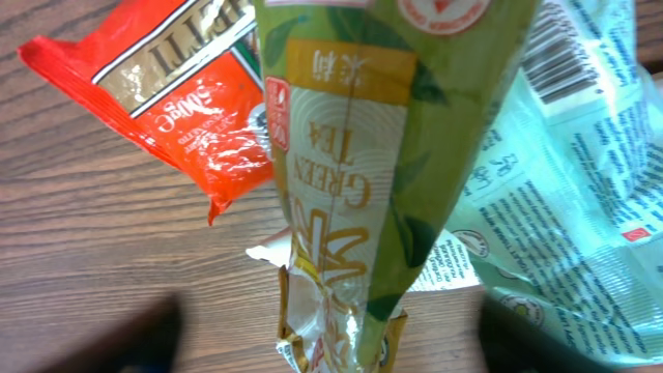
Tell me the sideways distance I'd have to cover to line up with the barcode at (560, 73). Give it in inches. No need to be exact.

Looks like 2 inches to the right.

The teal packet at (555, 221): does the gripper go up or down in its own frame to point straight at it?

In the gripper's own frame, the vertical direction toward the teal packet at (555, 221) is up.

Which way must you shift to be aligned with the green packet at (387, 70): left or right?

I'd say right.

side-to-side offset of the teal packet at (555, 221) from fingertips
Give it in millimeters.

68 millimeters to the right to line up with the teal packet at (555, 221).

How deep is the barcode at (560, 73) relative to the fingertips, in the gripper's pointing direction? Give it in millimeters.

The barcode at (560, 73): 17 millimeters.

